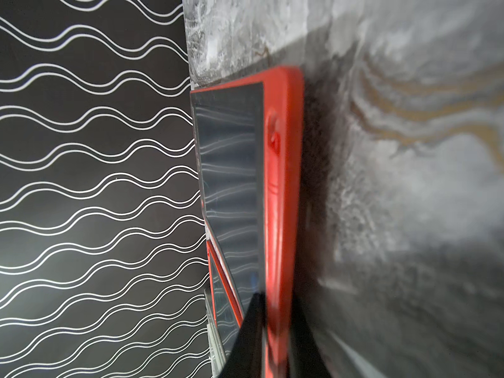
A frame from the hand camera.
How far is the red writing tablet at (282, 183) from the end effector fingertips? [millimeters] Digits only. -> 61
